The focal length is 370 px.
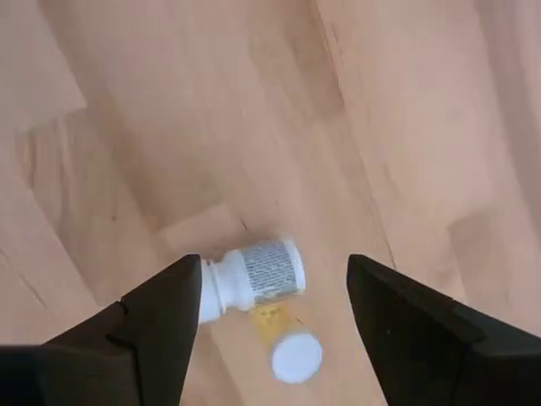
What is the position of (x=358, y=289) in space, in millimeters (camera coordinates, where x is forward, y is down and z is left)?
(100, 23, -23)

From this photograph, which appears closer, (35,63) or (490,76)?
(35,63)

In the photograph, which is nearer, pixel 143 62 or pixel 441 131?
pixel 143 62

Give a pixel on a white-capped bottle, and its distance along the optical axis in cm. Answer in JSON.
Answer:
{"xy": [253, 274], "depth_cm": 19.7}

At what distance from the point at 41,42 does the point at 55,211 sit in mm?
87

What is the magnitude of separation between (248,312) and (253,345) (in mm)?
23

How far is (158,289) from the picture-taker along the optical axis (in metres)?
0.078

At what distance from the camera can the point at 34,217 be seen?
188 millimetres

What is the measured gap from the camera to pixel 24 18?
0.174 meters

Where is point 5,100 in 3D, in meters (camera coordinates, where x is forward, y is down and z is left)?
(0.176, -0.052, 0.135)

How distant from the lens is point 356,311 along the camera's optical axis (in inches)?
4.01

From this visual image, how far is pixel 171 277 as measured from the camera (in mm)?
86

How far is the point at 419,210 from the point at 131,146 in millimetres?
191

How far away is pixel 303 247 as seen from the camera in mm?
236

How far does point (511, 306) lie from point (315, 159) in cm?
20.0

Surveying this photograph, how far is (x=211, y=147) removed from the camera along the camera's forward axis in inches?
8.26

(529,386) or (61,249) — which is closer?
(529,386)

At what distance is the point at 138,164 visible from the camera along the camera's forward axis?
0.654 ft
